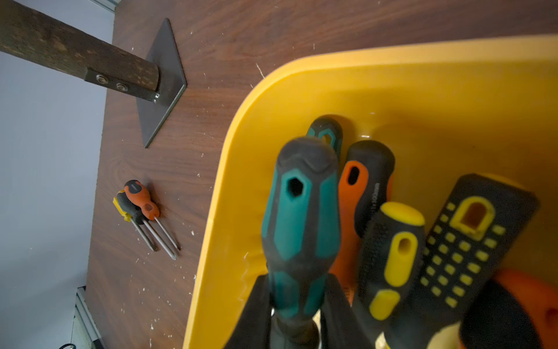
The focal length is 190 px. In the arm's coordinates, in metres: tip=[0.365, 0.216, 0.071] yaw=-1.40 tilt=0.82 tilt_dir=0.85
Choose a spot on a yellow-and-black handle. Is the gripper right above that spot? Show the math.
Yellow-and-black handle: at (395, 251)
Going straight down, the gripper lands at: (298, 288)
Error right in the picture ≈ 0.041 m
Error up in the picture ≈ 0.019 m
Picture right, in the arm's axes = (cos(yaw), sin(yaw)) = (cos(-1.40), sin(-1.40)) = (0.170, -0.985)
Picture up, in the arm's axes = (-sin(yaw), cos(yaw)) = (0.985, 0.170)
Move = error right × picture right + error up × picture up = 0.041 × (0.170, -0.985) + 0.019 × (0.985, 0.170) = (0.026, -0.037) m
New position = tip + move = (0.365, 0.216) + (0.026, -0.037) = (0.391, 0.179) m
Distance to move = √(0.026² + (-0.037)²) = 0.045 m
Lined up (within 0.02 m)? 0.045 ≥ 0.02, so no
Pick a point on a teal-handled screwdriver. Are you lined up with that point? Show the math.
Teal-handled screwdriver: at (298, 217)
Going straight down, the gripper lands at: (298, 288)
Error right in the picture ≈ 0.018 m
Error up in the picture ≈ 0.033 m
Picture right, in the arm's axes = (cos(yaw), sin(yaw)) = (cos(-1.40), sin(-1.40)) = (0.170, -0.985)
Picture up, in the arm's axes = (-sin(yaw), cos(yaw)) = (0.985, 0.170)
Move = error right × picture right + error up × picture up = 0.018 × (0.170, -0.985) + 0.033 × (0.985, 0.170) = (0.036, -0.012) m
New position = tip + move = (0.365, 0.216) + (0.036, -0.012) = (0.401, 0.204) m
Distance to move = √(0.036² + (-0.012)²) = 0.038 m
Lined up (within 0.02 m)? 0.038 ≥ 0.02, so no
